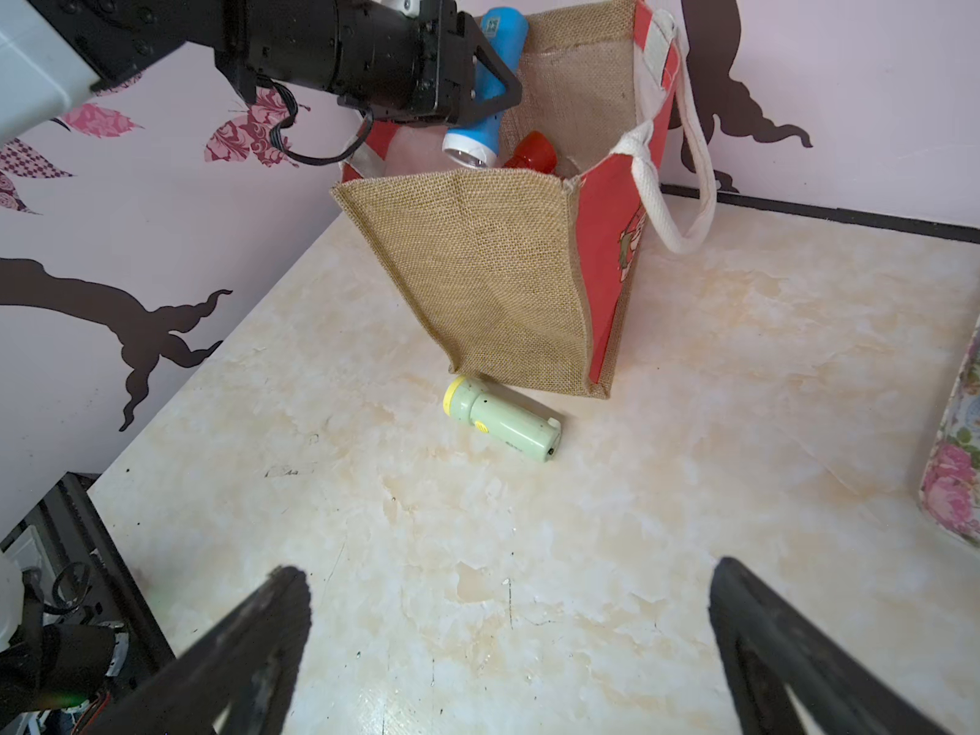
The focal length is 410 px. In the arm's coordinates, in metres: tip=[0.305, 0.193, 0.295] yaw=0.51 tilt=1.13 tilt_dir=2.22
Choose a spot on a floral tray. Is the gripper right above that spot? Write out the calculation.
Floral tray: pixel (966, 484)
Spot straight below the gripper: (612, 657)
Offset right in the image ≈ 0.270 m
Offset up in the image ≈ 0.097 m
Image right, in the arm's axes = (cos(yaw), sin(yaw)) = (cos(0.51), sin(0.51)) = (0.873, 0.488)
Image up, in the arm's axes = (-sin(yaw), cos(yaw)) = (-0.488, 0.873)
Move = offset right × image right + offset up × image up = 0.270 × (0.873, 0.488) + 0.097 × (-0.488, 0.873) = (0.188, 0.216) m
New position = tip + move = (0.305, 0.193) + (0.188, 0.216) = (0.493, 0.409) m
Length of the move = √(0.188² + 0.216²) = 0.286 m
Lined up (within 0.02 m)? 0.286 ≥ 0.02, so no
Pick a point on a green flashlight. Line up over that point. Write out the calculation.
Green flashlight: pixel (503, 423)
Spot straight below the gripper: (612, 657)
Offset right in the image ≈ -0.077 m
Offset up in the image ≈ 0.173 m
Image right, in the arm's axes = (cos(yaw), sin(yaw)) = (cos(0.51), sin(0.51)) = (0.873, 0.488)
Image up, in the arm's axes = (-sin(yaw), cos(yaw)) = (-0.488, 0.873)
Move = offset right × image right + offset up × image up = -0.077 × (0.873, 0.488) + 0.173 × (-0.488, 0.873) = (-0.152, 0.113) m
New position = tip + move = (0.305, 0.193) + (-0.152, 0.113) = (0.153, 0.306) m
Length of the move = √((-0.152)² + 0.113²) = 0.189 m
Already lined up (within 0.02 m)? 0.189 ≥ 0.02, so no
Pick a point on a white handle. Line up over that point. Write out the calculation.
White handle: pixel (640, 167)
Spot straight below the gripper: (612, 657)
Offset right in the image ≈ 0.065 m
Offset up in the image ≈ 0.215 m
Image right, in the arm's axes = (cos(yaw), sin(yaw)) = (cos(0.51), sin(0.51)) = (0.873, 0.488)
Image up, in the arm's axes = (-sin(yaw), cos(yaw)) = (-0.488, 0.873)
Move = offset right × image right + offset up × image up = 0.065 × (0.873, 0.488) + 0.215 × (-0.488, 0.873) = (-0.048, 0.219) m
New position = tip + move = (0.305, 0.193) + (-0.048, 0.219) = (0.257, 0.412) m
Length of the move = √((-0.048)² + 0.219²) = 0.224 m
Already lined up (within 0.02 m)? 0.224 ≥ 0.02, so no
